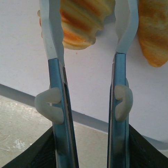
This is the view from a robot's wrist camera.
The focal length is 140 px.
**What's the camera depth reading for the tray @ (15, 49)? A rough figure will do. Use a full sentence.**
The z-distance from the camera to the tray @ (15, 49) is 171mm.

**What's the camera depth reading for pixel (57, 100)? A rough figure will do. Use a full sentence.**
The z-distance from the camera to pixel (57, 100) is 81mm.

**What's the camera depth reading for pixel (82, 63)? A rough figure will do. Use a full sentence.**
The z-distance from the camera to pixel (82, 63) is 178mm.

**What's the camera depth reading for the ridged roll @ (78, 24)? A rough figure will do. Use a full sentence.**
The z-distance from the camera to the ridged roll @ (78, 24) is 133mm.

